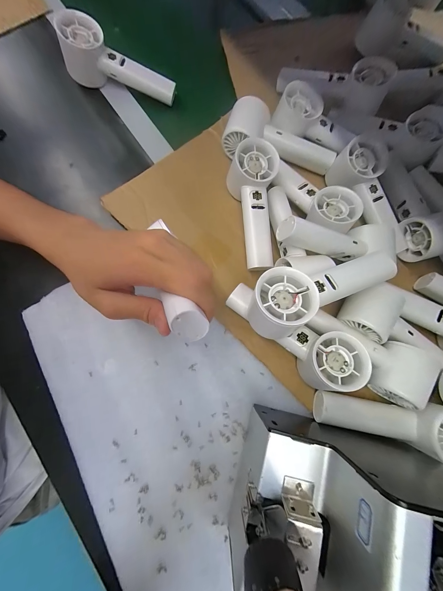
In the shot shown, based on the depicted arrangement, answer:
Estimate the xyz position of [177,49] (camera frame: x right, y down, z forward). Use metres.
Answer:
(-0.141, -0.785, 0.722)

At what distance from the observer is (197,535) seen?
238mm

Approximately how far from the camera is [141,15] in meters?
0.616

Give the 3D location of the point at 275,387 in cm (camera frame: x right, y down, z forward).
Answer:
(6.5, 11.0, 27.1)

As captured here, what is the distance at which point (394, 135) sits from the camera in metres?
0.321

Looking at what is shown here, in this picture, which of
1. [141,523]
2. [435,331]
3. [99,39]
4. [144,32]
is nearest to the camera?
[141,523]

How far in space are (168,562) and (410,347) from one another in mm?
339

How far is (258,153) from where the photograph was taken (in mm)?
286

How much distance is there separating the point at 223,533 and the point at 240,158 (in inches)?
16.85

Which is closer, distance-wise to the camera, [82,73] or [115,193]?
[115,193]

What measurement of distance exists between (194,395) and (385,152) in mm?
387

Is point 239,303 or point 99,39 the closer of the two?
point 239,303

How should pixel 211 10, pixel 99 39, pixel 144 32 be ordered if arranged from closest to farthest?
pixel 99 39
pixel 211 10
pixel 144 32

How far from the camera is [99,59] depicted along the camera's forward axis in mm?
320

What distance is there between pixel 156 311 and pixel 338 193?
267 millimetres

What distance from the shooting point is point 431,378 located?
23.7 cm

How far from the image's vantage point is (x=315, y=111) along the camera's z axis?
31.4 centimetres

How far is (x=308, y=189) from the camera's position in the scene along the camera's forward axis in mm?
301

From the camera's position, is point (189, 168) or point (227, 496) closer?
point (227, 496)

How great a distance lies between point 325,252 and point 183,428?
0.263 m

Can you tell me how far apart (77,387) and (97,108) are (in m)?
0.413

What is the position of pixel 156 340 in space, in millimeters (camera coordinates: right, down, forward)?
(-80, 55, 278)

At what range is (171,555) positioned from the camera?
0.232 meters
